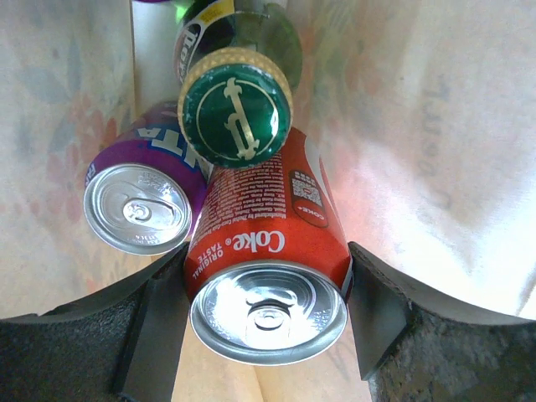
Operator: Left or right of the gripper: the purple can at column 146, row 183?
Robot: left
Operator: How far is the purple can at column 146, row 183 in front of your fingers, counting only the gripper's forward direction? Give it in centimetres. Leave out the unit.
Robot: 2.8
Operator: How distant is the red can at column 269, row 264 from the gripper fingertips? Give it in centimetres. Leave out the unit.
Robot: 4.7
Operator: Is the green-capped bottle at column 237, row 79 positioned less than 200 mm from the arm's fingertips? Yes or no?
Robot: yes
